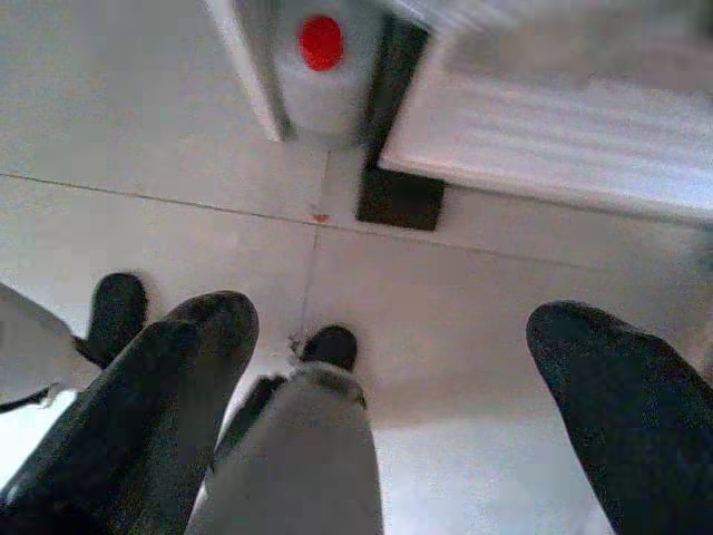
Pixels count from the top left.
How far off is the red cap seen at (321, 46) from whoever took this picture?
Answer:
392 mm.
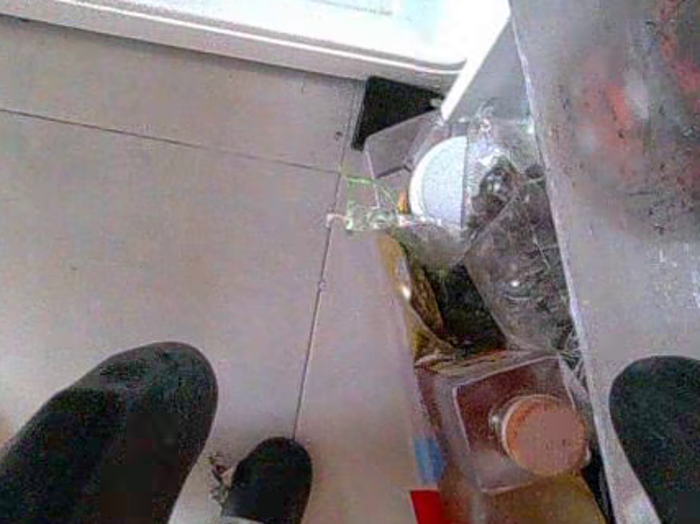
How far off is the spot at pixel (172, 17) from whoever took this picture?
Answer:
582 mm.
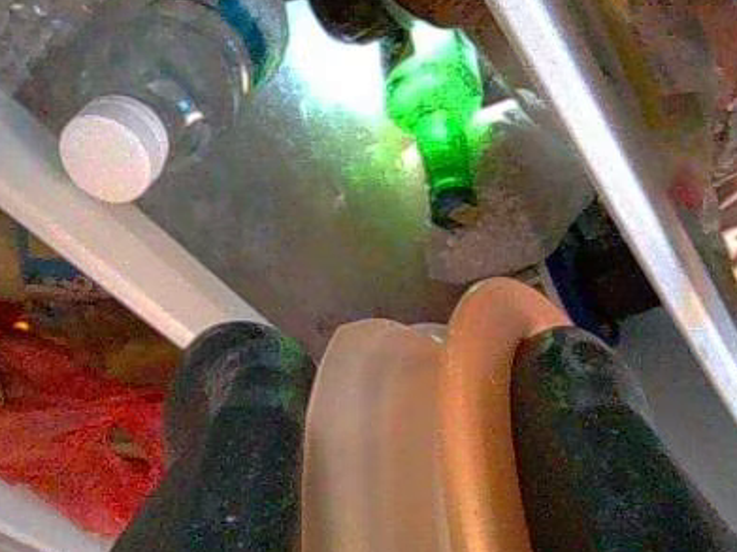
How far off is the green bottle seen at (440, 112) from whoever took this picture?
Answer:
507 mm.
